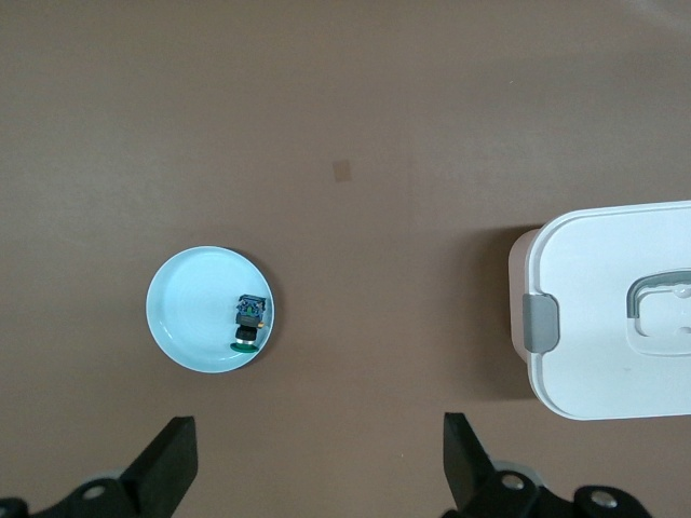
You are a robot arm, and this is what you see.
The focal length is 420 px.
Along the camera's viewing axis, point (149, 452) is 122 millimeters out.
The z-distance from the camera to point (146, 457) is 120 millimeters.
As the crow flies, point (198, 410) to point (311, 281) is 263 millimeters.
